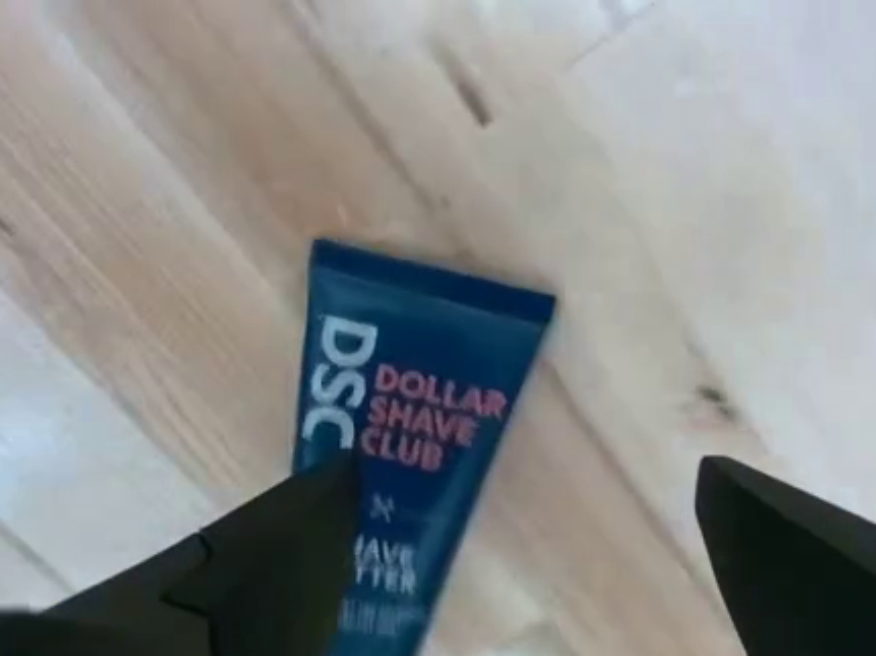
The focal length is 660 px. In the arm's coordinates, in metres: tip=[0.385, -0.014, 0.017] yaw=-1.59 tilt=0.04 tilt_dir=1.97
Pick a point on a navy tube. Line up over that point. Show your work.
Navy tube: at (393, 472)
Going straight down, the gripper lands at: (526, 410)
Offset right in the picture ≈ -0.026 m
Offset up in the picture ≈ -0.006 m
Picture right, in the arm's axes = (cos(yaw), sin(yaw)) = (cos(-1.59), sin(-1.59)) = (-0.019, -1.000)
Picture up, in the arm's axes = (-sin(yaw), cos(yaw)) = (1.000, -0.019)
Move = offset right × picture right + offset up × picture up = -0.026 × (-0.019, -1.000) + (-0.006) × (1.000, -0.019) = (-0.006, 0.026) m
Goal = tip + move = (0.385, -0.014) + (-0.006, 0.026) = (0.379, 0.012) m
Length of the move = √((-0.006)² + 0.026²) = 0.027 m
Lined up to begin with (within 0.02 m)? 0.027 ≥ 0.02, so no
